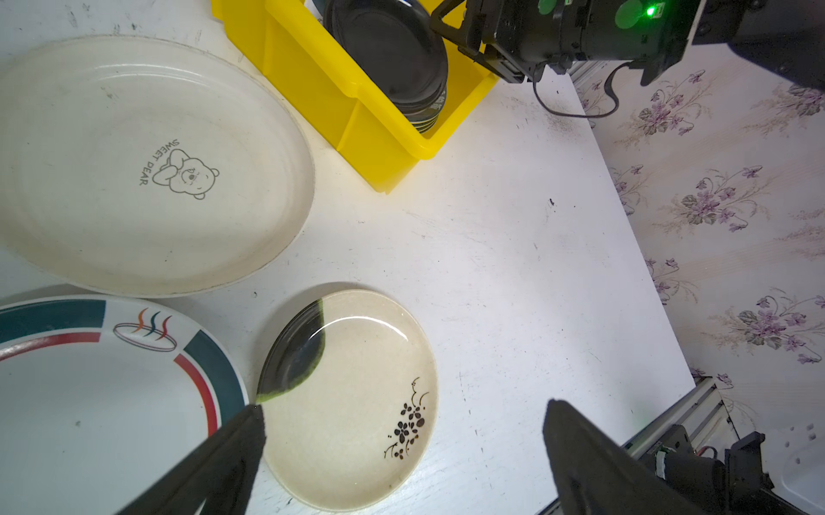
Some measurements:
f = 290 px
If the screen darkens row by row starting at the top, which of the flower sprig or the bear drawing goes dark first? The bear drawing
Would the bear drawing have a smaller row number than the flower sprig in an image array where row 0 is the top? Yes
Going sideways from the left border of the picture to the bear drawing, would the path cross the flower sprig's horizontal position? No
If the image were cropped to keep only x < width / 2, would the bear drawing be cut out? No
